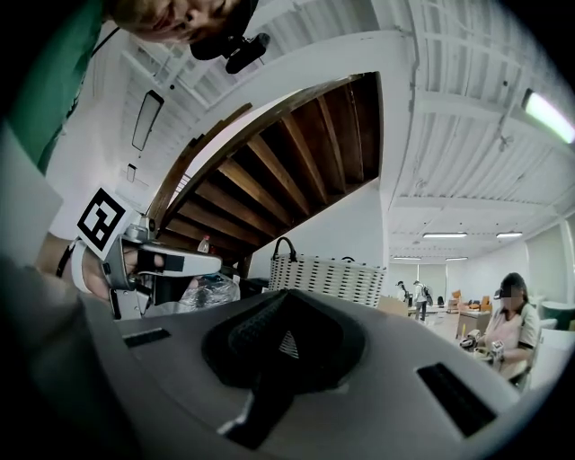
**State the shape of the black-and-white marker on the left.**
The marker is square.

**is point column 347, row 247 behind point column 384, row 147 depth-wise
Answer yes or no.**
yes

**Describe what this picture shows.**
A wide-angle view across a grey surface shows a dark object in front, a light woven basket behind it, a wooden staircase overhead, and people in a bright white room.

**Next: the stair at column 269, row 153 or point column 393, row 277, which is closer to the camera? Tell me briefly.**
Closer: the stair at column 269, row 153

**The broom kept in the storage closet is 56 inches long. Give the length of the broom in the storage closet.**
56 inches

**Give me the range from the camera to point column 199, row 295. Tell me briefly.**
Estimated at 1.7 ft.

